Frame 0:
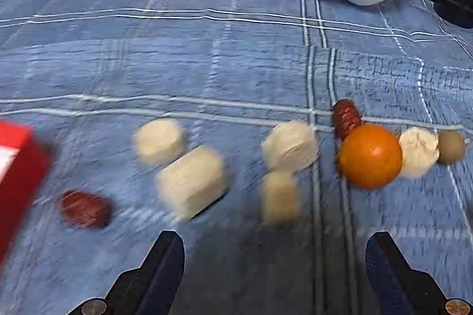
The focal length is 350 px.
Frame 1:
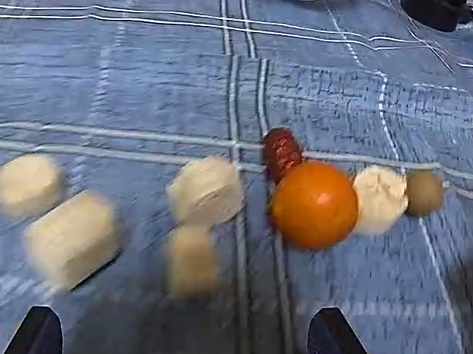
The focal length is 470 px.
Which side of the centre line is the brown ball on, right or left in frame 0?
right
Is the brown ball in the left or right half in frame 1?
right
